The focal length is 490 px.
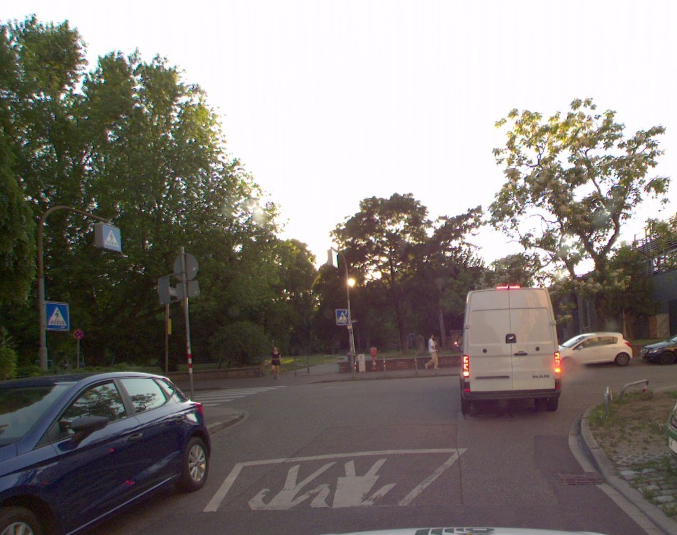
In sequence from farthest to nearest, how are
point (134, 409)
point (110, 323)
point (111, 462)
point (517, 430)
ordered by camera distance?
point (110, 323), point (517, 430), point (134, 409), point (111, 462)

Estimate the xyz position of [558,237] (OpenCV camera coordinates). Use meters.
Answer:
(10.42, -1.56, 22.04)

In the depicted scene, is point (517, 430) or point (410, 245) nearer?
point (517, 430)

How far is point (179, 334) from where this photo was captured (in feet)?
102

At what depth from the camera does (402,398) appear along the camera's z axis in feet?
42.9

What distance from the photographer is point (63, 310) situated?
54.6 ft

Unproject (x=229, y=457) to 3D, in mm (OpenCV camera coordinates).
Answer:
(-1597, 2833, 7617)

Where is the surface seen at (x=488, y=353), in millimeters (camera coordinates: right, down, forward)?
(2887, 1591, 8963)

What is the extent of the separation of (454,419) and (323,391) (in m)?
9.21

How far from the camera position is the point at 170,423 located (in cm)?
541

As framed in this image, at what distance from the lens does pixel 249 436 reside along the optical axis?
919 cm

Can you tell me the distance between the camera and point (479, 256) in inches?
2520

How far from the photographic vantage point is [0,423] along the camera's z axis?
494cm

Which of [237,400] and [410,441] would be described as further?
[237,400]

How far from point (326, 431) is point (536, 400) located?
14.9ft

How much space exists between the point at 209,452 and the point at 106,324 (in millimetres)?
32955

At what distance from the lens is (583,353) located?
64.0ft

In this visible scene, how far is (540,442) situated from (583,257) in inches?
776

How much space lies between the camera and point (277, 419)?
1118 centimetres

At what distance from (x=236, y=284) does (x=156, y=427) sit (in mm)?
31201

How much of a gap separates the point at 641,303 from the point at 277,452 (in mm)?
32370

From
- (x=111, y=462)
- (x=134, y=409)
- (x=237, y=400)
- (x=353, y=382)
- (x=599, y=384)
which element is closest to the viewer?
(x=111, y=462)

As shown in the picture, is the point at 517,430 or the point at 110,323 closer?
the point at 517,430
